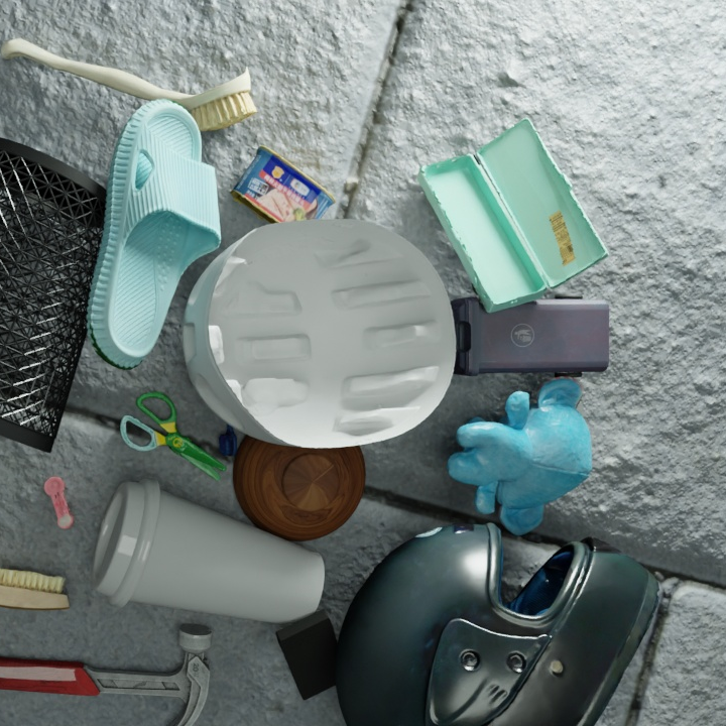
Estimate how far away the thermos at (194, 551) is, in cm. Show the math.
Edges: (97, 537), (324, 564)
Physical size across the view ≈ 23.6 cm
Apparent size = sqrt((324 - 97)^2 + (564 - 537)^2) = 229 px
Focal length ≈ 930 px
Depth = focal length * physical size / apparent size = 930 * 23.6 / 229 = 95.8 cm
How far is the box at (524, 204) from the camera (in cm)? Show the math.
Edges: (483, 146), (556, 287)
Physical size across the view ≈ 16.8 cm
Apparent size = sqrt((556 - 483)^2 + (287 - 146)^2) = 159 px
Depth = focal length * physical size / apparent size = 930 * 16.8 / 159 = 98.3 cm
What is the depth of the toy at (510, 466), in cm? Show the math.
Edges: (453, 479), (577, 383)
Physical size across the view ≈ 16.9 cm
Apparent size = sqrt((577 - 453)^2 + (479 - 383)^2) = 157 px
Depth = focal length * physical size / apparent size = 930 * 16.9 / 157 = 100.1 cm
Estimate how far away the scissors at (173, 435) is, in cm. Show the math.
Edges: (145, 392), (219, 479)
Physical size across the view ≈ 12.3 cm
Apparent size = sqrt((219 - 145)^2 + (479 - 392)^2) = 114 px
Depth = focal length * physical size / apparent size = 930 * 12.3 / 114 = 100.3 cm
